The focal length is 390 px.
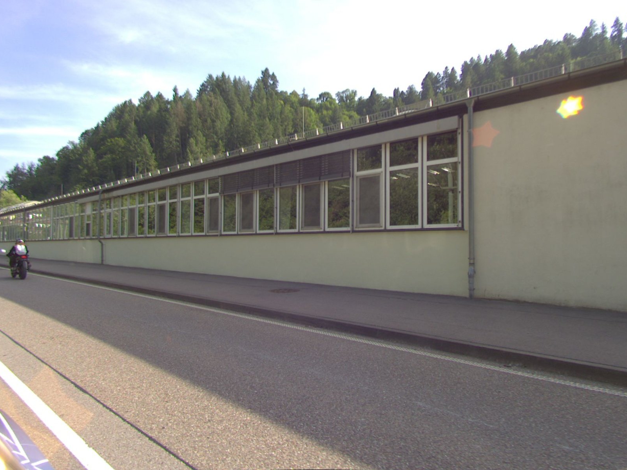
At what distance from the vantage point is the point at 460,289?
8.42 meters

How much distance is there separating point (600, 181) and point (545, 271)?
178 cm

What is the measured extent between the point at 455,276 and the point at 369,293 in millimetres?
1974

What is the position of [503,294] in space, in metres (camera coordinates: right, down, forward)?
(3.80, 1.16, 7.77)

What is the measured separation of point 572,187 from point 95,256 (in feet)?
76.6

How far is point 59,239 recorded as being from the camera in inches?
1062

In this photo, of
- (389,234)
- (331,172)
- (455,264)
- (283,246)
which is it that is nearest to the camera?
(455,264)

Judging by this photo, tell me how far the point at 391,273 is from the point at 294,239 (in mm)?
3428

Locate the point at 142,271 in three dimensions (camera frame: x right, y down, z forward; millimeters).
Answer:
(-7618, 1573, 17590)

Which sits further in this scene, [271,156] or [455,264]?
[271,156]

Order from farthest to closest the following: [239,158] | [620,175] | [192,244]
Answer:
[192,244] > [239,158] > [620,175]

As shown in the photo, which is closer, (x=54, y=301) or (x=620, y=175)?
(x=620, y=175)

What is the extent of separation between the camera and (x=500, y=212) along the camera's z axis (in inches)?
309

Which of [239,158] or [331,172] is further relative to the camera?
[239,158]

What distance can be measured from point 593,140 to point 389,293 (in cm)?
496

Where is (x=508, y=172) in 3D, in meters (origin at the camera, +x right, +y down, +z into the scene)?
(3.91, -1.22, 7.78)

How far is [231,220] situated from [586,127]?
11.2m

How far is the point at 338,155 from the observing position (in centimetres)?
1036

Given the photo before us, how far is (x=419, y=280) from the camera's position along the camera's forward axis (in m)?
9.05

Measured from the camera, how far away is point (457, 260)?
846 centimetres

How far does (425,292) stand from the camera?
8941 mm

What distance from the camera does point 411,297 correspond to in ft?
27.8

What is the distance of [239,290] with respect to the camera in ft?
33.2
